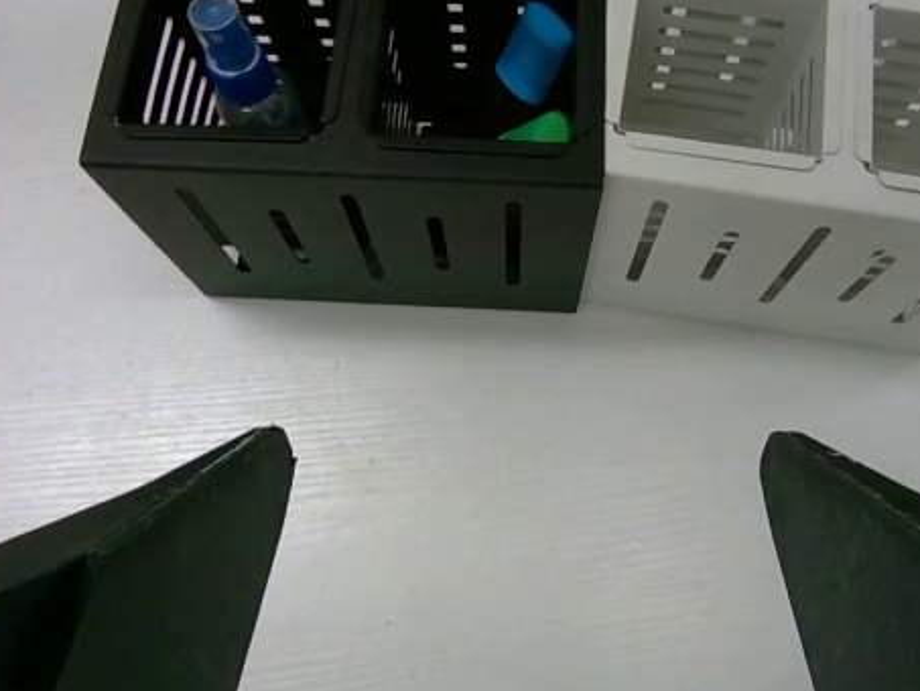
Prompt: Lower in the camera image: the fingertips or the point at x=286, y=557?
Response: The point at x=286, y=557 is lower in the camera image.

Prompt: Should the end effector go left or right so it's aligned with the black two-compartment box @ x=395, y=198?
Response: Left for the black two-compartment box @ x=395, y=198.

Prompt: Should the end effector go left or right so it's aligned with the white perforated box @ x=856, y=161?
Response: Right for the white perforated box @ x=856, y=161.

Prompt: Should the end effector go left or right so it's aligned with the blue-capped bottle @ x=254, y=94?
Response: Left for the blue-capped bottle @ x=254, y=94.

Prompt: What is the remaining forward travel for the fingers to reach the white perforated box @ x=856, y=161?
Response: Around 15 centimeters to go.

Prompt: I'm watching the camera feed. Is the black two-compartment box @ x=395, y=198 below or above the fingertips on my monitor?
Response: In the image, the black two-compartment box @ x=395, y=198 is above the fingertips.

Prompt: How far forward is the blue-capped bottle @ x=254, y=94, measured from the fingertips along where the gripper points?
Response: The blue-capped bottle @ x=254, y=94 is 18 centimeters ahead.

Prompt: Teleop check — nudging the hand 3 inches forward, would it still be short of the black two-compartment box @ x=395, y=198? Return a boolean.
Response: true

